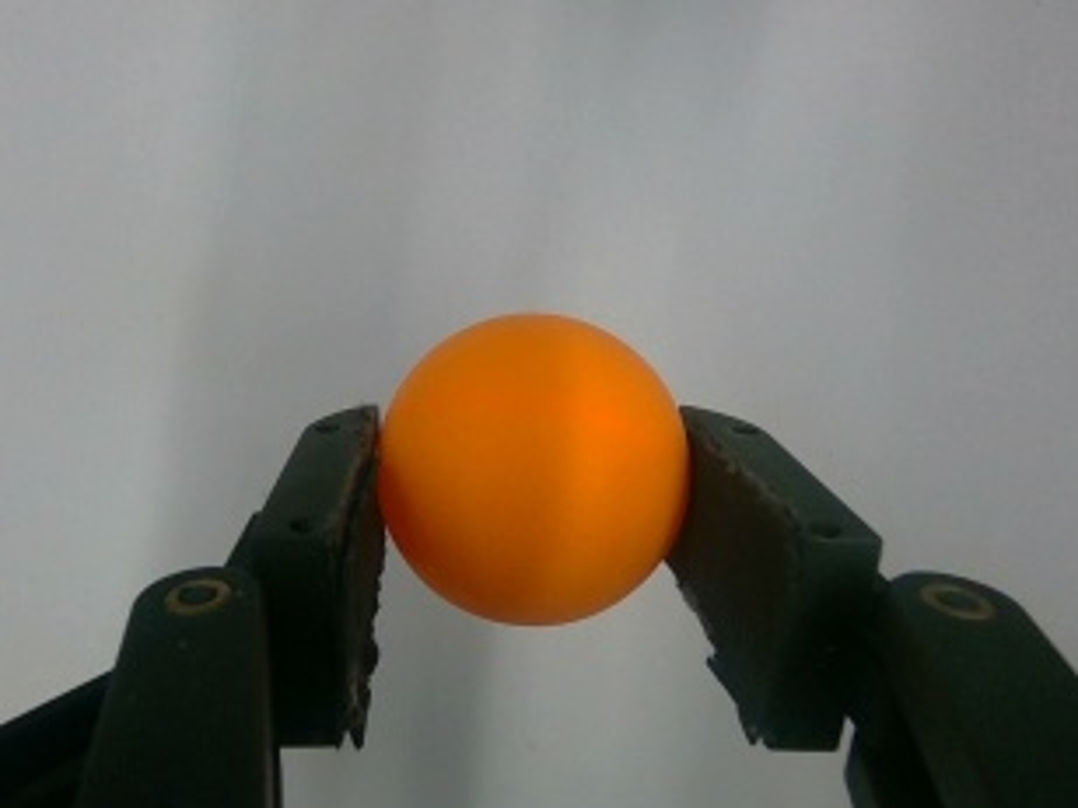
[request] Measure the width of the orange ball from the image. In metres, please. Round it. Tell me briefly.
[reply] The true width of the orange ball is 0.03 metres.
